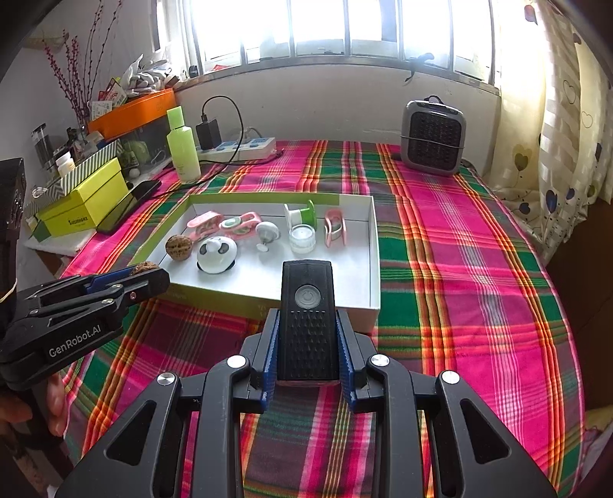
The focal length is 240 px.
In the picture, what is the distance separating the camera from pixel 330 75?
465 mm

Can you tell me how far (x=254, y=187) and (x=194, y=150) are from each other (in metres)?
0.159

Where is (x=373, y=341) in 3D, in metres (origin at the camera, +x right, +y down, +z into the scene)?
(0.054, 0.065, 0.170)

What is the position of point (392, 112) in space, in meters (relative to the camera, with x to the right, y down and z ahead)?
(0.230, -0.377, 0.501)

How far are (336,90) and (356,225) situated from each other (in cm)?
44.9

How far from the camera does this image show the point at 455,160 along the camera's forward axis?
331 mm

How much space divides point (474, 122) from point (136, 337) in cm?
82.6

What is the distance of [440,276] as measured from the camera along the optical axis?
0.668 ft

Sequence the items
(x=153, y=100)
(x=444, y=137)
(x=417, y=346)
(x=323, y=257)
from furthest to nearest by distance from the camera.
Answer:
(x=153, y=100), (x=444, y=137), (x=323, y=257), (x=417, y=346)

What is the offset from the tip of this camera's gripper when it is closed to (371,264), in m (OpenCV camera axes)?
(0.063, -0.030, 0.089)

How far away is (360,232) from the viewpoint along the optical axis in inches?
10.21

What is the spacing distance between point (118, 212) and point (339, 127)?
56.5 centimetres

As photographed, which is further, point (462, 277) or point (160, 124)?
point (160, 124)

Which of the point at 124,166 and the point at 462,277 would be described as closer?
the point at 462,277

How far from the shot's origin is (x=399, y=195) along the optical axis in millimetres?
322

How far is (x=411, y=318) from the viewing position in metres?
0.181

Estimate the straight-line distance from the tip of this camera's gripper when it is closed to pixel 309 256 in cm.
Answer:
11.8

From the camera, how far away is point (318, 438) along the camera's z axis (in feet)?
0.400

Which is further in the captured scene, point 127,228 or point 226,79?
point 226,79

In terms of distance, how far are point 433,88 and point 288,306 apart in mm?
650

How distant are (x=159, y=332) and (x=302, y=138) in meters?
0.586

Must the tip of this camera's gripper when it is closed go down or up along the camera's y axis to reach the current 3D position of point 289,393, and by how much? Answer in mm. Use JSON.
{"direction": "down", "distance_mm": 60}

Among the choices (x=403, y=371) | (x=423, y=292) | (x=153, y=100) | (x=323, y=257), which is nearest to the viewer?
(x=403, y=371)

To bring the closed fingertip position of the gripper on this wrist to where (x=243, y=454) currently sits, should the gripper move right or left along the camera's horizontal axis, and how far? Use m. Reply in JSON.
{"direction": "left", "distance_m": 0.043}

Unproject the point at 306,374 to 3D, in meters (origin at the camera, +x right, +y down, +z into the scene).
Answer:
(0.001, 0.051, 0.093)

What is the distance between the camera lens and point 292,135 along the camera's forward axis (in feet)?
1.943

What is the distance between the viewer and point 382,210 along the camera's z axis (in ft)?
0.954
